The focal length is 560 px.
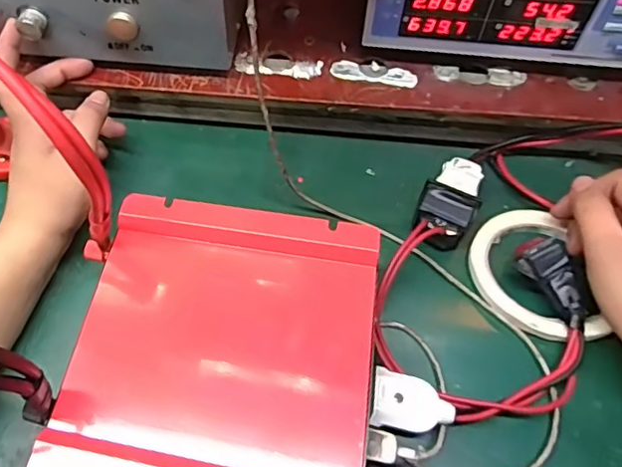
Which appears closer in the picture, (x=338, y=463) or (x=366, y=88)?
(x=338, y=463)

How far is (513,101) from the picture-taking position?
0.428m

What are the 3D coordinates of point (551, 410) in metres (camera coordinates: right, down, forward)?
(0.142, 0.104, 0.378)

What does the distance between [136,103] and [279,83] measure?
128mm

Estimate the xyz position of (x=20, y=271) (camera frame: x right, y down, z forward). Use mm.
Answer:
(-195, 24, 359)

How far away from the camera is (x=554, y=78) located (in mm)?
439

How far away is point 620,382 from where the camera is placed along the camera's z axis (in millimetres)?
391

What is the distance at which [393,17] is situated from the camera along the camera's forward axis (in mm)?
403

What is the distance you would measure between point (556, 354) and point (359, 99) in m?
0.218

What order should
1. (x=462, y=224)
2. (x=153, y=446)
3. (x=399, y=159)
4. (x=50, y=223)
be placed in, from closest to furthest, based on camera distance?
(x=153, y=446)
(x=50, y=223)
(x=462, y=224)
(x=399, y=159)

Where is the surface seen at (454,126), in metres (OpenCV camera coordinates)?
(0.110, -0.087, 0.453)

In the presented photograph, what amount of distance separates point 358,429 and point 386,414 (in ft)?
0.142

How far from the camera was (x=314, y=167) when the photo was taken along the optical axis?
47.0 cm

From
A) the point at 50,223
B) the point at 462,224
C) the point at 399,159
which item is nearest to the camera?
the point at 50,223

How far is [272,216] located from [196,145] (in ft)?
0.477

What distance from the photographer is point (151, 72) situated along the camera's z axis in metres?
0.431

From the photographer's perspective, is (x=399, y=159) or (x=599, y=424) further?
(x=399, y=159)

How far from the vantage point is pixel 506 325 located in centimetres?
40.7

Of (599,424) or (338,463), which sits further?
(599,424)

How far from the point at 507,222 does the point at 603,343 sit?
9.7 centimetres

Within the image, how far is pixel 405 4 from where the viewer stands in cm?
39.3

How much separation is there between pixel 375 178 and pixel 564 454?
8.71 inches

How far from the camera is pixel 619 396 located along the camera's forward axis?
388mm
